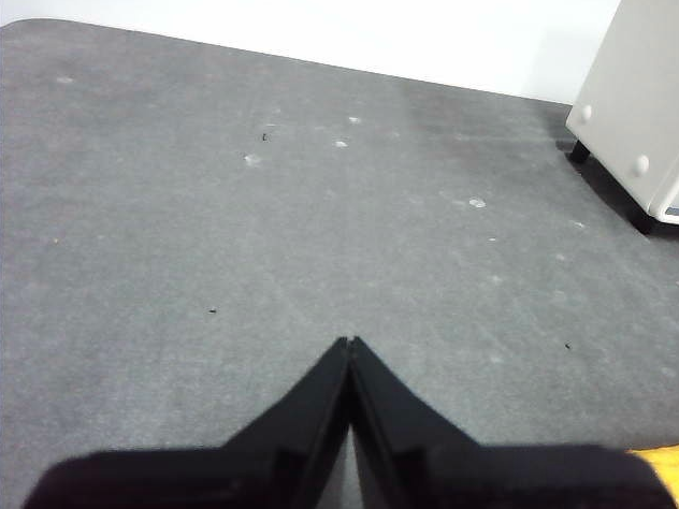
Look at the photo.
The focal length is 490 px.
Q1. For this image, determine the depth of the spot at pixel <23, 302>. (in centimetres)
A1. 26.4 centimetres

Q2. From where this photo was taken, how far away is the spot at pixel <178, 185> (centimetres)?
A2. 38.0 centimetres

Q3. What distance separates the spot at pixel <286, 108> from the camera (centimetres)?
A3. 54.0 centimetres

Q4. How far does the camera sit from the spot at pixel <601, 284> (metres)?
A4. 0.366 metres

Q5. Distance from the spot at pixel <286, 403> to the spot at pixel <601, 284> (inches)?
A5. 13.5 inches

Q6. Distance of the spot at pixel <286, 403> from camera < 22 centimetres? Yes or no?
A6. yes

